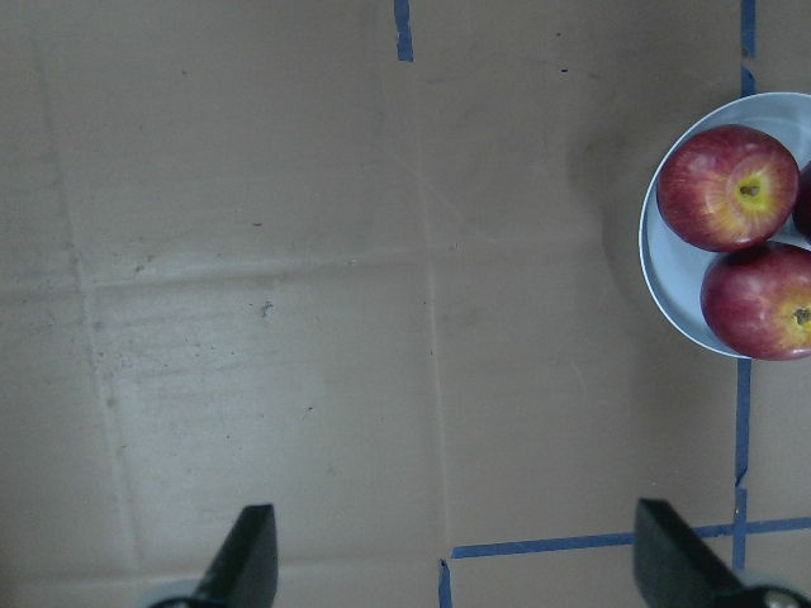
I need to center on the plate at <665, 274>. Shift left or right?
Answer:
right
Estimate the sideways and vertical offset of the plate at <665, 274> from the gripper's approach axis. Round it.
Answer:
right: 7 in, up: 2 in
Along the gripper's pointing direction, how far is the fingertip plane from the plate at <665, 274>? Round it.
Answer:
about 11 in
